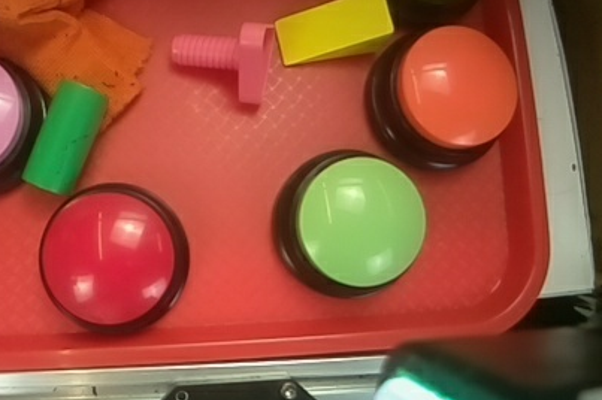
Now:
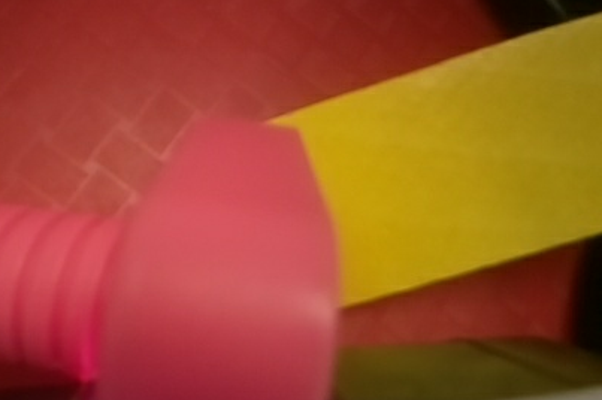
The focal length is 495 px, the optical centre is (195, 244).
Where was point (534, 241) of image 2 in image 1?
[337, 50]
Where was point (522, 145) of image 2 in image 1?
[337, 27]
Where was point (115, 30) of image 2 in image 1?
[244, 0]
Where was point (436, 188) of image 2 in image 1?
[316, 38]
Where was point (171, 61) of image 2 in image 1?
[257, 9]
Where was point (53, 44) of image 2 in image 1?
[228, 3]
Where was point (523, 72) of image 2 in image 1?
[339, 10]
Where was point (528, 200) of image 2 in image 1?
[337, 40]
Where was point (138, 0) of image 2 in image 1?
out of view
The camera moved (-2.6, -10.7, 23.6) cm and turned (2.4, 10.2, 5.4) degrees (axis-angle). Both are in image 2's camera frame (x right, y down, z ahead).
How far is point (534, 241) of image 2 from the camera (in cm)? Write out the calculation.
Match in image 1: (337, 50)
Lens distortion: too large to triangulate
Depth by eye: about 6.6 cm
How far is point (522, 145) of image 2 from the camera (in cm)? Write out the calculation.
Match in image 1: (337, 27)
Lens distortion: too large to triangulate
Depth by eye: about 6.6 cm
